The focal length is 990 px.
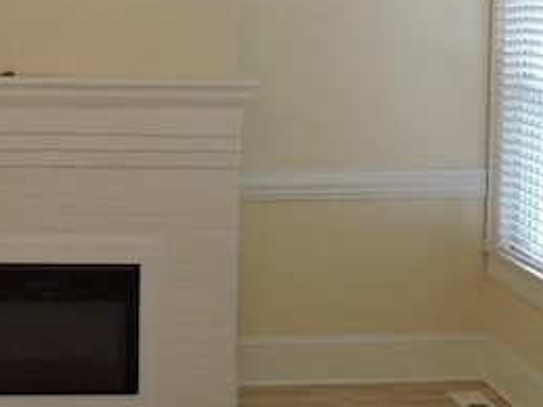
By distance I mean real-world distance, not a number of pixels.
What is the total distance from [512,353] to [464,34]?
55.7 inches

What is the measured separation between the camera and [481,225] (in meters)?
4.75

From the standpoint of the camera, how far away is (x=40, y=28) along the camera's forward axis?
13.0ft

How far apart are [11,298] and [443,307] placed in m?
1.99

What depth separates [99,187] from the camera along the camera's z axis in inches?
158

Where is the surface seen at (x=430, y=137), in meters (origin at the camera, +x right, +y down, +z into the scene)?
(0.72, -0.31, 4.65)

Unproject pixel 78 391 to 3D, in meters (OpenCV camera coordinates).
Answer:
(-0.80, 0.77, 4.13)

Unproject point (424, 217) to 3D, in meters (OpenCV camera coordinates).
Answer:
(0.69, 0.05, 4.70)

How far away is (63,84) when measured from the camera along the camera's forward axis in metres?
3.86

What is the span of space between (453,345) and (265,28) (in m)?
1.71

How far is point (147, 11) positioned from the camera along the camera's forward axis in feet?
13.2

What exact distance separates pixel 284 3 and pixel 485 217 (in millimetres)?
1352

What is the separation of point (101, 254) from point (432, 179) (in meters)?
1.58

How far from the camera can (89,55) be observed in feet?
13.2

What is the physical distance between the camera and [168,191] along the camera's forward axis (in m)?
4.07

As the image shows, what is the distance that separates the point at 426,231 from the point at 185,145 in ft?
4.26

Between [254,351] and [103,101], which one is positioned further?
[254,351]

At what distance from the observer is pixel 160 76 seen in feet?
13.4

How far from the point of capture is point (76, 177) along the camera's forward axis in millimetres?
3994

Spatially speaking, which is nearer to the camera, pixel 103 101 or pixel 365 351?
pixel 103 101
